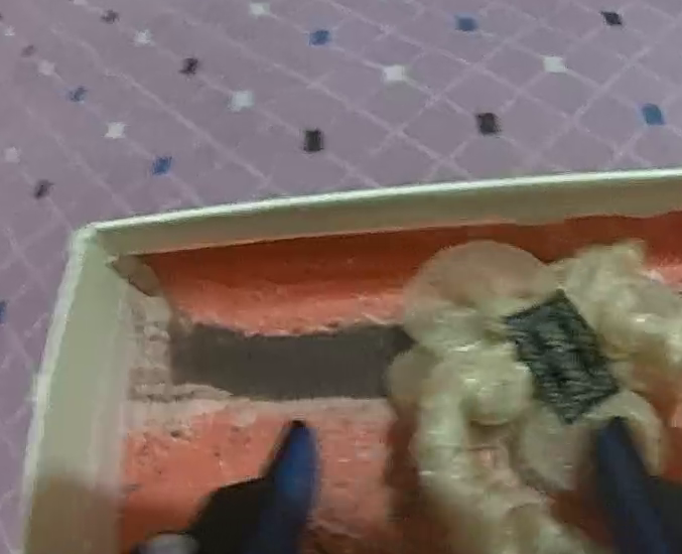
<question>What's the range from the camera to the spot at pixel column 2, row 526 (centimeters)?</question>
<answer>14.5 cm</answer>
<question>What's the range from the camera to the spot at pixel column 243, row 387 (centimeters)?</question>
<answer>14.9 cm</answer>
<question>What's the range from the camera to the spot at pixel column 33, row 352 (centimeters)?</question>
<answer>17.1 cm</answer>
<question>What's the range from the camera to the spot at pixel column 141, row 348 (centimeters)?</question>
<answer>15.7 cm</answer>
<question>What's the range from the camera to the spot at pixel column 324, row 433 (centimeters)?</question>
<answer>13.9 cm</answer>
